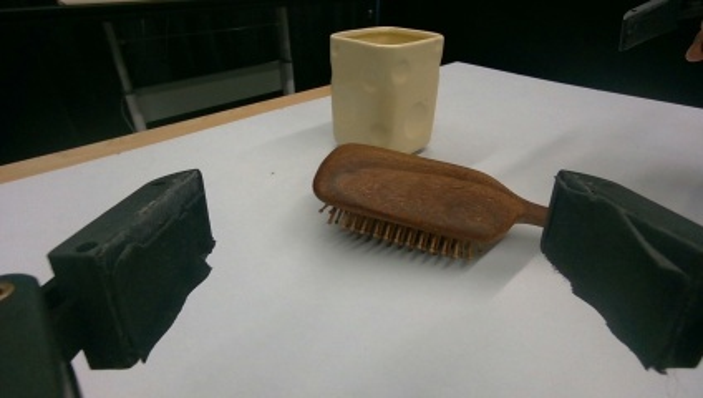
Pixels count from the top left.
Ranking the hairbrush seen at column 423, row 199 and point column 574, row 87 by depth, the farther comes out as point column 574, row 87.
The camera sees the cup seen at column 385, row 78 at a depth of 29.5 centimetres.
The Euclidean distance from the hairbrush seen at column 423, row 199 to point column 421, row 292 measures 5.6 centimetres.
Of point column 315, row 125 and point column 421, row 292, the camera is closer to point column 421, row 292.
